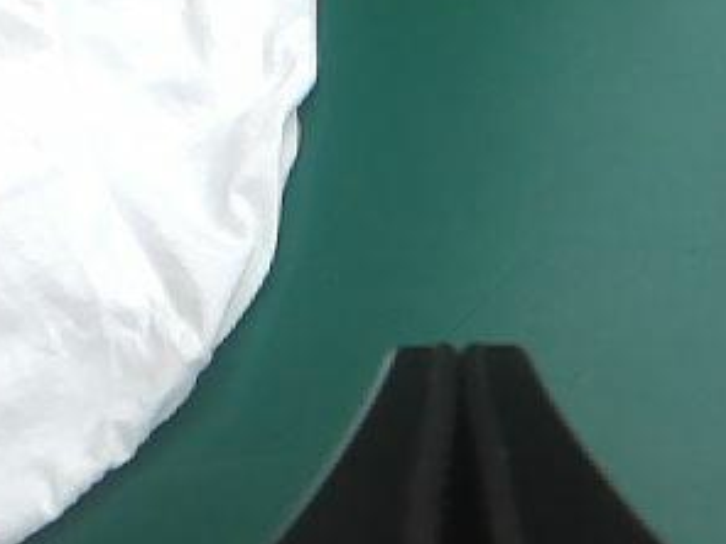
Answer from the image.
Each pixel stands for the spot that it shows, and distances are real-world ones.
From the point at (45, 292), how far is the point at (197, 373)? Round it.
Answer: 6 cm.
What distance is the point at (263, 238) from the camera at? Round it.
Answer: 43 cm.
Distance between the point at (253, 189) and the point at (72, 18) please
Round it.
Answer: 10 cm.
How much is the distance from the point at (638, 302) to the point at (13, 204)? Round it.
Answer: 22 cm.
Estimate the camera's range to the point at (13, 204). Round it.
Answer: 42 cm.
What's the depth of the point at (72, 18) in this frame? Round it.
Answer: 46 cm.
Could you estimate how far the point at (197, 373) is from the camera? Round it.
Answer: 41 cm.
